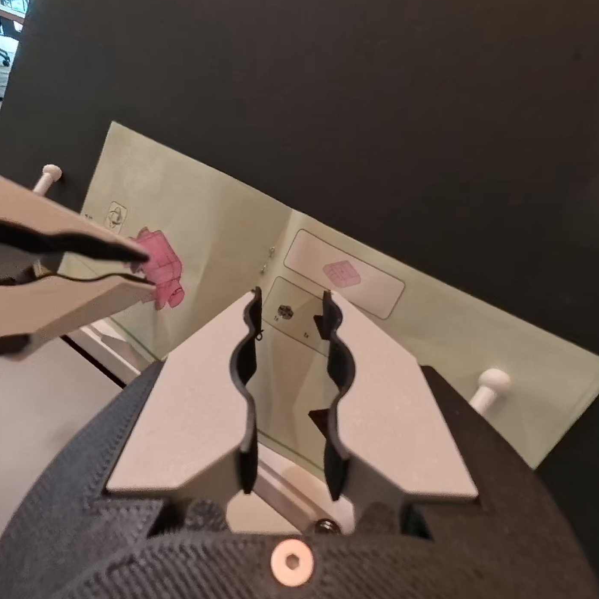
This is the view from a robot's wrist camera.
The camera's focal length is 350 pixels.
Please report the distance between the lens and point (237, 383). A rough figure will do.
It's about 9 cm away.

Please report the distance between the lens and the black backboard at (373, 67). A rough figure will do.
It's about 15 cm away.

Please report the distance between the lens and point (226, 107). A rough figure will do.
It's about 16 cm away.

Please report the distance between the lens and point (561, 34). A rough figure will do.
It's about 13 cm away.

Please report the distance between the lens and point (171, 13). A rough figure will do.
It's about 17 cm away.

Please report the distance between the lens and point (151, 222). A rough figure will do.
It's about 18 cm away.

